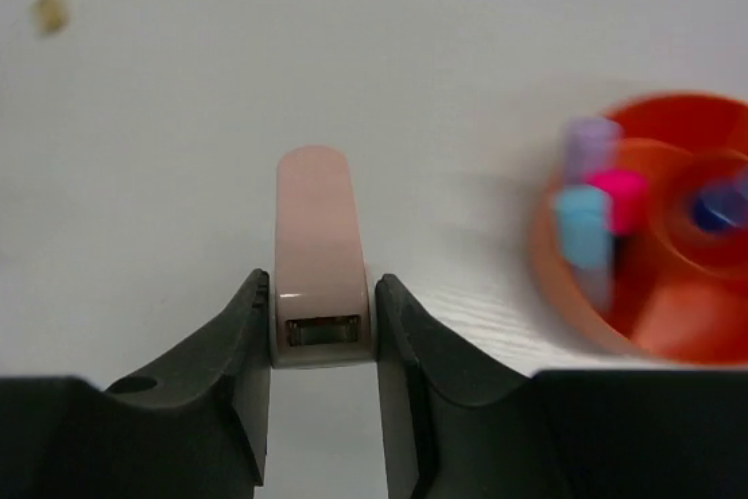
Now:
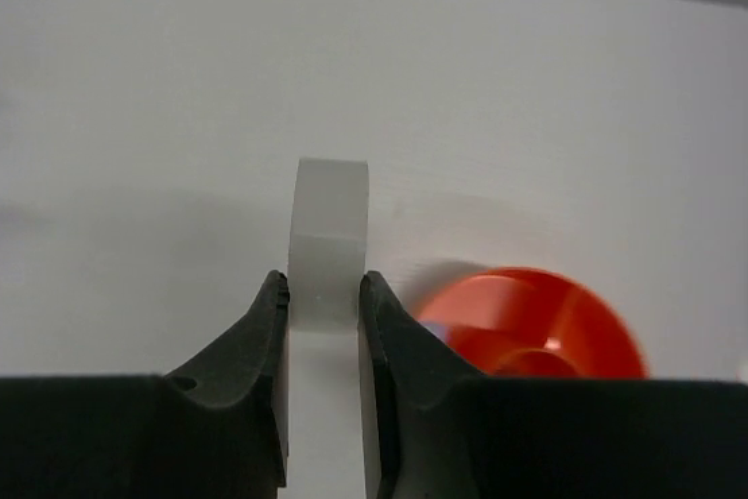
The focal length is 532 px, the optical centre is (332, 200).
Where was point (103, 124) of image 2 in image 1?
[254, 13]
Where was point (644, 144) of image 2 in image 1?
out of view
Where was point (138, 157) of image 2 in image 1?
[285, 40]
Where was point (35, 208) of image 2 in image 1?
[190, 86]
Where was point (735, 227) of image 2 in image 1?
out of view
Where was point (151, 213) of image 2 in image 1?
[296, 89]
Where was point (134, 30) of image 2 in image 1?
out of view
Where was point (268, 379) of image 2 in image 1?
on the gripper
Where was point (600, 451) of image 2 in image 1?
on the gripper
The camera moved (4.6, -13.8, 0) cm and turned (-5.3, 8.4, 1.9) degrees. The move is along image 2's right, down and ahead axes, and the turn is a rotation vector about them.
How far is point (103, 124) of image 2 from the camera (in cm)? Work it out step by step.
Same point in image 1: (254, 13)
Lens distortion: small
Without the rotation = (254, 13) rotated by (5.3, -8.4, -1.9) degrees = (160, -48)
Shift in y = -48 - 124 = -172 px
Pixels from centre = -48 - 200 = -248 px
Depth = (focal length * move down - pixels from centre * move ahead) / shift = (532 * (-13.8) - (-248) * 0) / (-172) = (-7341.6 - 0) / (-172) = -7341.6 / (-172) = 42.7 cm
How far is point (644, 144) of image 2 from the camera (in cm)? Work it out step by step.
Same point in image 1: out of view, so can't triangulate
Depth by eye: about 41.6 cm
